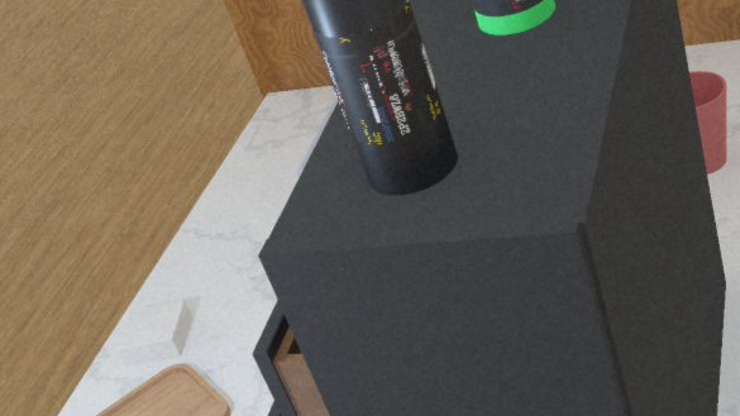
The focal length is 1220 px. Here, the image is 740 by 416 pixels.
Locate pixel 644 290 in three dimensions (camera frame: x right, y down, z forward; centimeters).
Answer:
(18.9, 5.7, 83.9)

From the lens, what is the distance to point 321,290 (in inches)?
29.93

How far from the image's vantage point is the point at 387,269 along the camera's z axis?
73.5 centimetres

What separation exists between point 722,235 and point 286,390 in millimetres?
652

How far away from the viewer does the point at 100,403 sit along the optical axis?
4.678 feet

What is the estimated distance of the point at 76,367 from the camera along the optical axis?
287.3 centimetres

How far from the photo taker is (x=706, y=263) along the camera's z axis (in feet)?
3.75

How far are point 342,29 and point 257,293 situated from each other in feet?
2.78

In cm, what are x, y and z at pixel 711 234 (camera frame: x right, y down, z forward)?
(33.3, 2.6, 119.3)

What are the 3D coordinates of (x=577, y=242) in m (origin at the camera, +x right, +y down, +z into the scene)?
(0.116, 0.019, 0.684)

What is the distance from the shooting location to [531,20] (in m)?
0.89

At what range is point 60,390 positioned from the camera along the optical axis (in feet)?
9.25

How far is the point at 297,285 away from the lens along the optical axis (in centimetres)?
76.3

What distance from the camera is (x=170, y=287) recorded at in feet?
5.19
